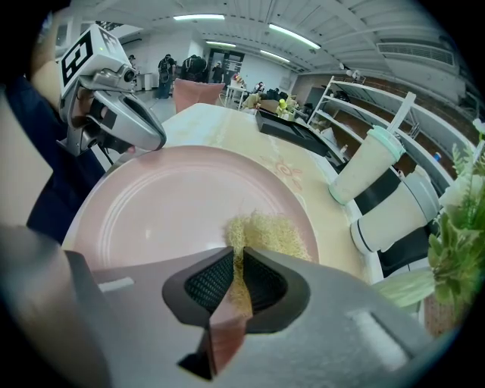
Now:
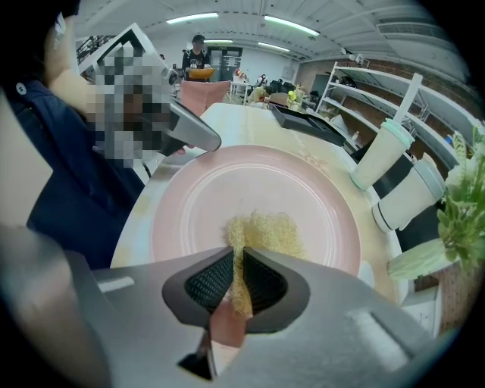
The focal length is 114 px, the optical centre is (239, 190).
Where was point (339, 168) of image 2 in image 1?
[315, 179]
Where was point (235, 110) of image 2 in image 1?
[216, 111]
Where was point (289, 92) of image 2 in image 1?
[280, 100]
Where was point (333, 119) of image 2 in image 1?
[324, 131]
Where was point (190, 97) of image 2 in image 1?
[183, 96]
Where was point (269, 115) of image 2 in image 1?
[251, 119]
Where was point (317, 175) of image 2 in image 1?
[278, 184]
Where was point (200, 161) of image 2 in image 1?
[142, 160]
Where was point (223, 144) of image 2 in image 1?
[184, 144]
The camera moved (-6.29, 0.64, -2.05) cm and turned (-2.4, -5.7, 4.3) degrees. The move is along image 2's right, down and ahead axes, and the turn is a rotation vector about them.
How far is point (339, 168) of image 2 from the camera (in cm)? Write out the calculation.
Same point in image 1: (315, 179)
Lens distortion: too large to triangulate
Estimated depth: about 26.6 cm
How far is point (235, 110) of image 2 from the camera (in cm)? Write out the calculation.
Same point in image 1: (216, 111)
Lens distortion: too large to triangulate
Estimated depth: about 42.8 cm
